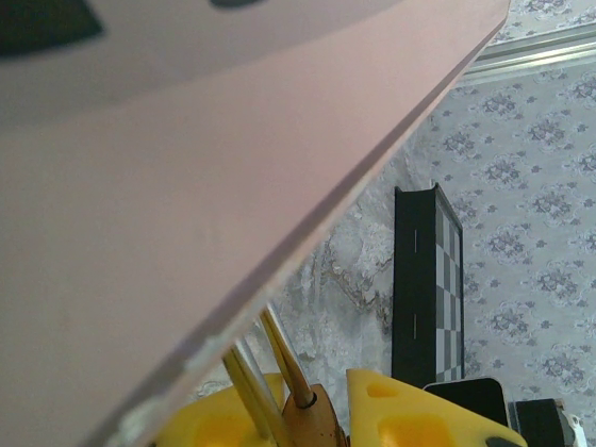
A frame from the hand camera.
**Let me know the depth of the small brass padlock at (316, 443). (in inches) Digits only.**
2.9

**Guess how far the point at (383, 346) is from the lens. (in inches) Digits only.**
14.3

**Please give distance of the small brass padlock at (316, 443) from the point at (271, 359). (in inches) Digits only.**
5.3

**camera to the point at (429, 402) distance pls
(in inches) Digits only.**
2.8

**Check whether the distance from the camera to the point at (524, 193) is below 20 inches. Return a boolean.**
false

